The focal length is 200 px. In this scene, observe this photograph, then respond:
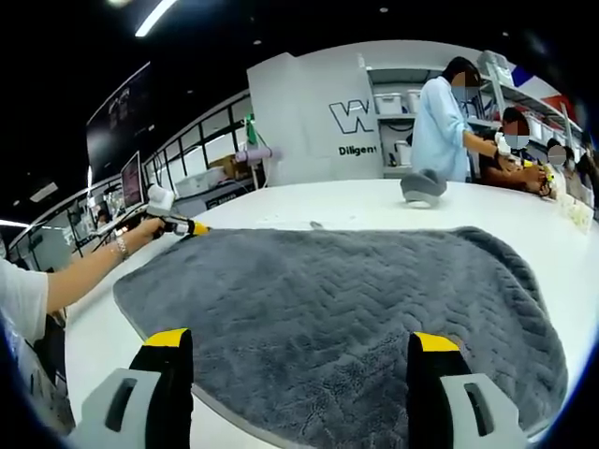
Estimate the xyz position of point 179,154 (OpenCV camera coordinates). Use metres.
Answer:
(-3.138, -2.220, 4.025)

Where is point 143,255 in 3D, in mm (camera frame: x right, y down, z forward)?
(-474, 45, 455)

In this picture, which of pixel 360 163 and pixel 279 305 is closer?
pixel 279 305

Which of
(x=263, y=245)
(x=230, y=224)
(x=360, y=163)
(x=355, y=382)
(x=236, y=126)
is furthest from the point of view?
(x=236, y=126)

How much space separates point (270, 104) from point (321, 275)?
2.848m

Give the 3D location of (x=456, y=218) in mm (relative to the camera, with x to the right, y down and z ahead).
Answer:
(345, -50, 336)

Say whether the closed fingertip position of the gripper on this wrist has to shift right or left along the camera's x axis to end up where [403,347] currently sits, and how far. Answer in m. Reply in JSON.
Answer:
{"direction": "right", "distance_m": 0.069}

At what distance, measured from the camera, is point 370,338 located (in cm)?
14.1

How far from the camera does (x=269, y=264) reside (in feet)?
0.917

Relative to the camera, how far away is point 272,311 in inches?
7.59

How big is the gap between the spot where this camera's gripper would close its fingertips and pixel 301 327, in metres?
0.047

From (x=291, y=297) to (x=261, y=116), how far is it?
2.862m

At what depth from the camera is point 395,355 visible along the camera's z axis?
0.118 m

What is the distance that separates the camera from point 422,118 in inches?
28.93

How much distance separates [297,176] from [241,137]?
1.634 m

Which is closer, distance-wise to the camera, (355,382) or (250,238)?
(355,382)

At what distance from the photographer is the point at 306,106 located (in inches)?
86.24

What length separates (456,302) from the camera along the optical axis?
5.63 inches

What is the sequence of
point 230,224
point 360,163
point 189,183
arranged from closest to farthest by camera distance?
point 230,224
point 189,183
point 360,163

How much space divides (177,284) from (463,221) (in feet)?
1.848

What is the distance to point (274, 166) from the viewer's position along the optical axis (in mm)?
2612

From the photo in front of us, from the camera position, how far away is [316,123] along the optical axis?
2277mm

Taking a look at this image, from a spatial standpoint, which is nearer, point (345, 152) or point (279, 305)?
point (279, 305)

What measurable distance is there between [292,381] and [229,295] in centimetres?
14.4

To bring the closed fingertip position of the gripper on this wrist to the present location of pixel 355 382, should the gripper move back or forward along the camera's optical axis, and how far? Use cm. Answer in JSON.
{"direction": "back", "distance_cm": 2.0}

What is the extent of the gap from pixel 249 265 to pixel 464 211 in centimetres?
50.1

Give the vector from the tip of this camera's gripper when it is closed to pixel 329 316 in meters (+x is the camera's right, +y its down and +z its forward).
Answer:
(0.016, 0.016, 0.046)
